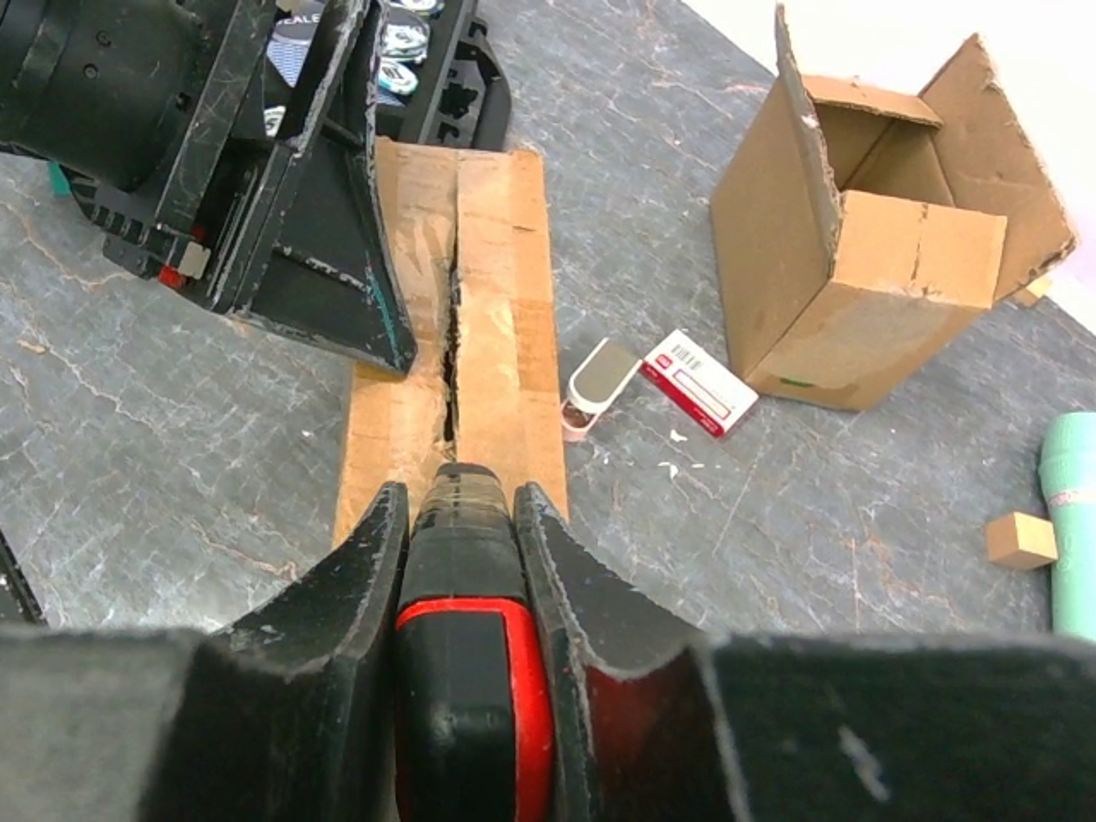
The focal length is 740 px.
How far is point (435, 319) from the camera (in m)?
0.280
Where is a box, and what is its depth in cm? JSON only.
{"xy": [887, 214], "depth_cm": 38.5}
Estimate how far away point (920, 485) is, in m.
0.475
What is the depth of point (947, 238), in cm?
38.8
